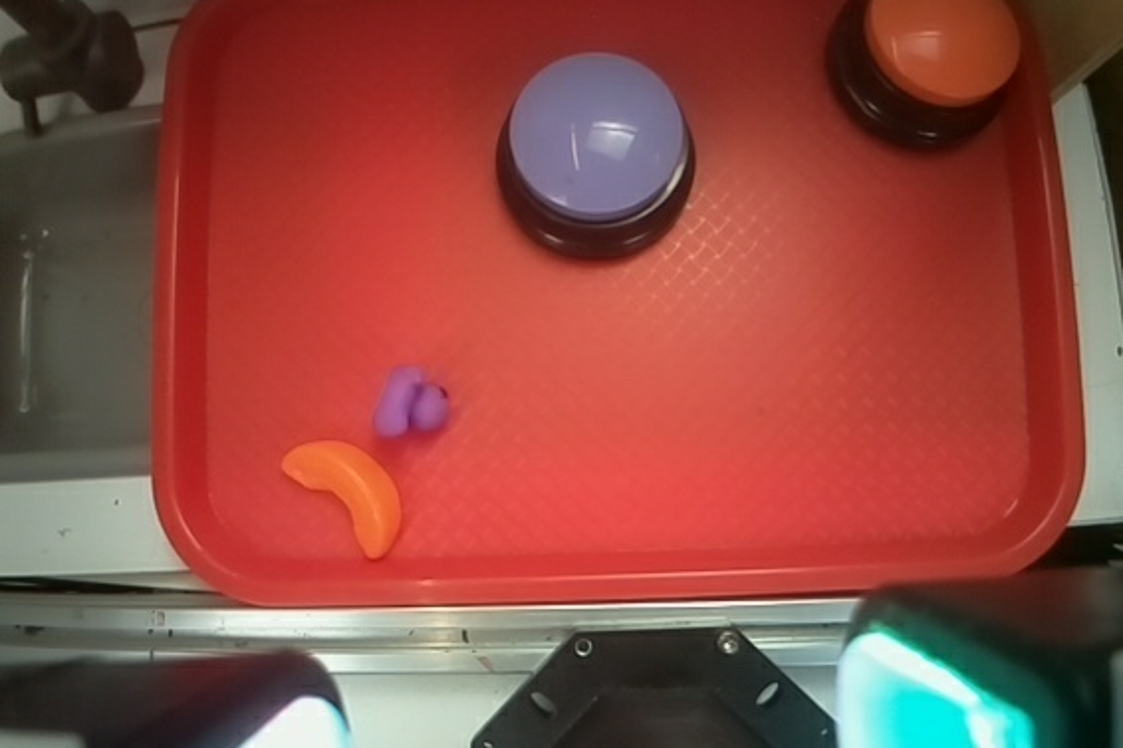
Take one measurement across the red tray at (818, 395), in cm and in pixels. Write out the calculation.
True size ≈ 41.4 cm
Endpoints: (157, 287), (1070, 287)
Apparent size = 1070 - 157 = 913 px
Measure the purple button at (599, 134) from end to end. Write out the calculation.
True size ≈ 7.0 cm
Endpoints: (525, 184), (667, 89)
Apparent size = √((667 - 525)² + (184 - 89)²) = 171 px
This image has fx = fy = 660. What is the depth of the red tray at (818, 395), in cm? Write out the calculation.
Depth = focal length · true size / apparent size = 660 · 41.4 / 913 = 29.9 cm
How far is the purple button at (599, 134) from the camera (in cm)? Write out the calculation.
Depth = focal length · true size / apparent size = 660 · 7.0 / 171 = 27.0 cm
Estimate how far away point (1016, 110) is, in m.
0.298
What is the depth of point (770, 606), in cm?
28.7
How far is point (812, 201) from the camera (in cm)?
30.0
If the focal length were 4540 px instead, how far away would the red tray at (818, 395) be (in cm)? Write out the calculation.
Depth = focal length · true size / apparent size = 4540 · 41.4 / 913 = 205.9 cm
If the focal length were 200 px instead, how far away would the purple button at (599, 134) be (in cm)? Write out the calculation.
Depth = focal length · true size / apparent size = 200 · 7.0 / 171 = 8.2 cm
